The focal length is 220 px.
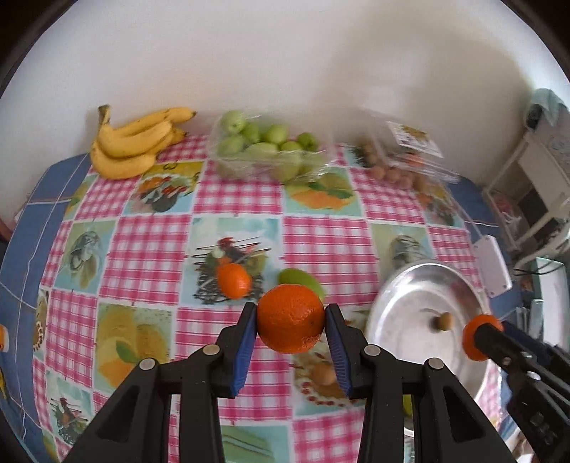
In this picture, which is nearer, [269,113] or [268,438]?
[268,438]

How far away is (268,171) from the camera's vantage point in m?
0.295

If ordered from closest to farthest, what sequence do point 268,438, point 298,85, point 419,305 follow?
point 268,438 < point 419,305 < point 298,85

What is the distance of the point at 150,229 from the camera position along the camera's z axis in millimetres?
259

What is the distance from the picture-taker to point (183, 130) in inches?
13.73

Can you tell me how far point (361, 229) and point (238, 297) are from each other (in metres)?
0.193

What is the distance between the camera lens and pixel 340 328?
97mm

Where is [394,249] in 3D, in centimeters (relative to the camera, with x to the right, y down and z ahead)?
(15.6, -0.3, 29.6)

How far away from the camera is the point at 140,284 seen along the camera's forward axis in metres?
0.225

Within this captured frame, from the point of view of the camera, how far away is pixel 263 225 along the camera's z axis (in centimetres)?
28.4

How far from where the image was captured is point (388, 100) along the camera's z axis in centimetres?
32.1

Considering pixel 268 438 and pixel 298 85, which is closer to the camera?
pixel 268 438

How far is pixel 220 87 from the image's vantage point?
0.293 meters

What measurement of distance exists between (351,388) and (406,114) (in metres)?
0.486

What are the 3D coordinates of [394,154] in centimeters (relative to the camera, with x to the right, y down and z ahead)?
(16.4, -14.9, 28.7)

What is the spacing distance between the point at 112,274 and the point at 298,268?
0.805 ft

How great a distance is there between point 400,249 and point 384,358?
26.2 cm

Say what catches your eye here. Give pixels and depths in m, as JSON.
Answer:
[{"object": "small tangerine", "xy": [233, 280], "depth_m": 0.214}, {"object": "checked tablecloth", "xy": [321, 246], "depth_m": 0.281}]
